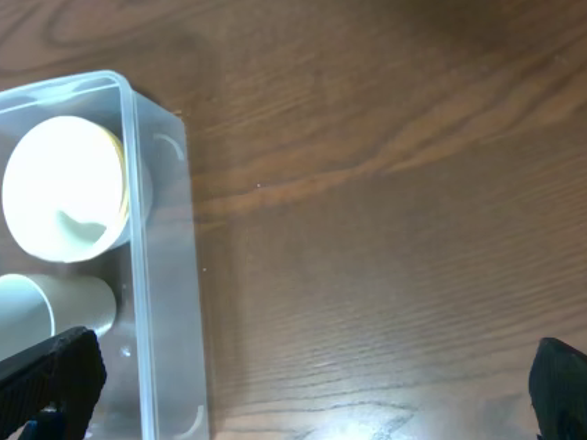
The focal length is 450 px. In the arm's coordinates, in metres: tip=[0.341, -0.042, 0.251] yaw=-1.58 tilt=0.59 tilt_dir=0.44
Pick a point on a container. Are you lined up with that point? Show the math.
Container: at (150, 417)
Where the gripper would land: (407, 283)
Gap right in the image ≈ -0.160 m
Gap up in the image ≈ -0.084 m
Image right, in the arm's axes = (cos(yaw), sin(yaw)) = (cos(-1.58), sin(-1.58)) = (-0.009, -1.000)
Image up, in the arm's axes = (-sin(yaw), cos(yaw)) = (1.000, -0.009)
Move = gap right * image right + gap up * image up = -0.160 * (-0.009, -1.000) + (-0.084) * (1.000, -0.009) = (-0.083, 0.161) m
New position = tip + move = (0.341, -0.042) + (-0.083, 0.161) = (0.258, 0.119) m
Length of the move = sqrt((-0.083)^2 + 0.161^2) = 0.181 m
Lined up (within 0.02 m)? 0.181 >= 0.02, so no
